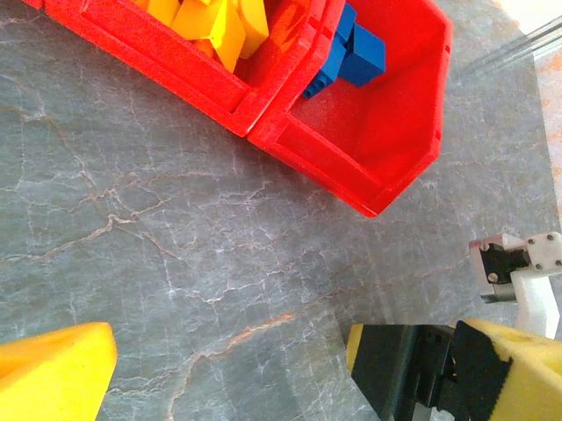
Horizontal alignment with the blue lego located at [363, 63] requires moving which way, left or right? -> right
Horizontal alignment with the red tray located at [363, 140] requires moving which way, left or right? -> right
Horizontal alignment with the blue brick located at [348, 17] requires moving which way, left or right? -> right
In the approach direction, what's the distance between the fingertips and the blue lego located at [363, 63] (centimetres)? Round it. Digits only. -> 25
What is the remaining forward travel for the fingers to reach the blue brick located at [348, 17] (centimetres)? Round it. Digits only. -> 26
Along the tool's pointing axis, how far past the tip is the red tray located at [363, 140] (centimetres)? Round it. Digits only. -> 24
